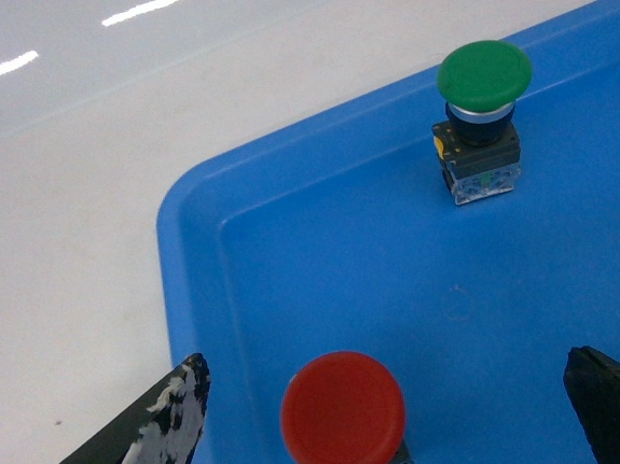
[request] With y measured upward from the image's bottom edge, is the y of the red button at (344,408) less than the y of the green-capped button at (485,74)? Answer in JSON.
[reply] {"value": "yes"}
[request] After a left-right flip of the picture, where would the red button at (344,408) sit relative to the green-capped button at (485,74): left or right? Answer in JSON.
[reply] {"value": "right"}
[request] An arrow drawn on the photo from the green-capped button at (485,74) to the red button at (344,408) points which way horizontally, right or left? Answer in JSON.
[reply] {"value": "left"}
